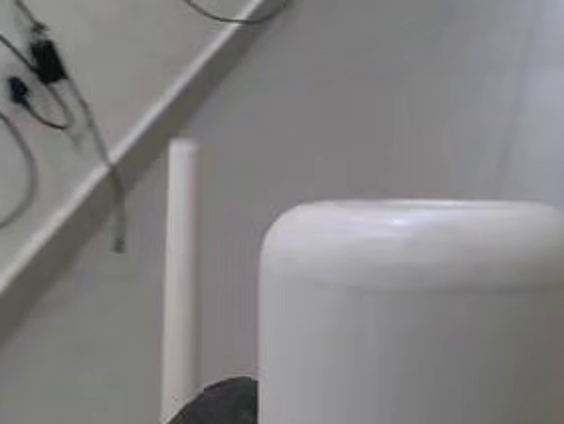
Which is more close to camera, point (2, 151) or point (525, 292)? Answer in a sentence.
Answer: That would be point (525, 292).
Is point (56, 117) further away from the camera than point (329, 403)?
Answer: Yes.
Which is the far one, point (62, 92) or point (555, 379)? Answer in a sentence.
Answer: Point (62, 92) is the more distant one.
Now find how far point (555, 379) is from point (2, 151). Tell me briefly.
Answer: Around 120.7 cm.
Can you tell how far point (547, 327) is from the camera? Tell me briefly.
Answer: About 5.9 cm from the camera.
